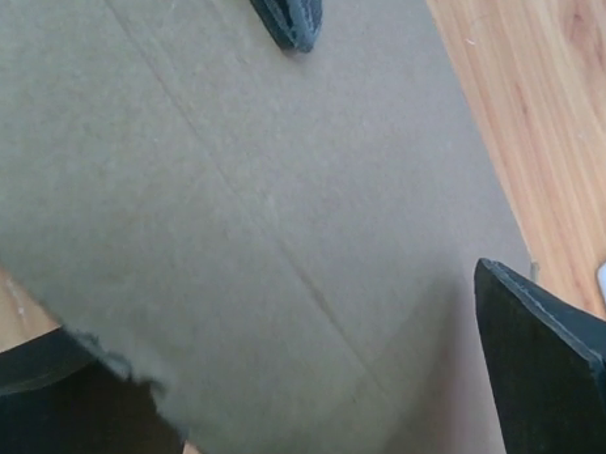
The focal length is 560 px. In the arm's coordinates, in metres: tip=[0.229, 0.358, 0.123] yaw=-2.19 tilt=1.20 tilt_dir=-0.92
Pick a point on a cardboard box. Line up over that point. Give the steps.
Cardboard box: pixel (232, 195)
Where the gripper would land: (325, 276)
Gap right in the picture ≈ -0.049 m
Gap up in the picture ≈ 0.005 m
Picture right, in the arm's axes = (cos(yaw), sin(yaw)) = (cos(-2.19), sin(-2.19)) = (-0.580, -0.814)
Picture up, in the arm's axes = (-sin(yaw), cos(yaw)) = (0.814, -0.580)
Move = gap right * picture right + gap up * picture up = -0.049 * (-0.580, -0.814) + 0.005 * (0.814, -0.580) = (0.032, 0.037) m
New position = tip + move = (0.229, 0.358) + (0.032, 0.037) = (0.261, 0.395) m
Distance to move = sqrt(0.032^2 + 0.037^2) = 0.049 m
Lined up already (within 0.02 m)? 0.049 >= 0.02, so no
